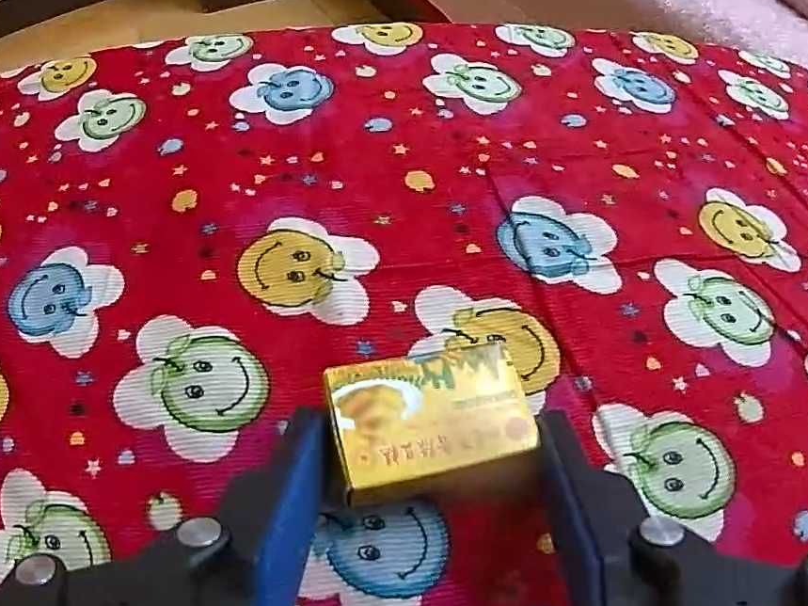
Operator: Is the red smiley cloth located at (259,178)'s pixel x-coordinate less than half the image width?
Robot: yes
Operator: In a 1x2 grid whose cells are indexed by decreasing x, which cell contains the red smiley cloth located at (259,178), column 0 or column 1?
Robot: column 1
